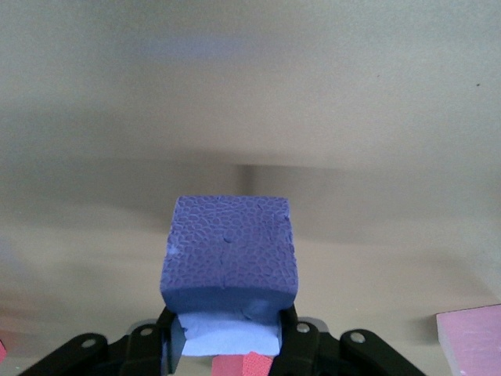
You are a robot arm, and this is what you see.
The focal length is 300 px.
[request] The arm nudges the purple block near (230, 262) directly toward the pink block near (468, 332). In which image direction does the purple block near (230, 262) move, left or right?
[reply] right
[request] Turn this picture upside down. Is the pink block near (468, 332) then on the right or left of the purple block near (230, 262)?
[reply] left
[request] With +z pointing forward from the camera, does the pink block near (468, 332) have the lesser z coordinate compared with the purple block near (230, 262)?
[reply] no
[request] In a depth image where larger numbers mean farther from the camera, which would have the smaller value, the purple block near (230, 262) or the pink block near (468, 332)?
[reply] the purple block
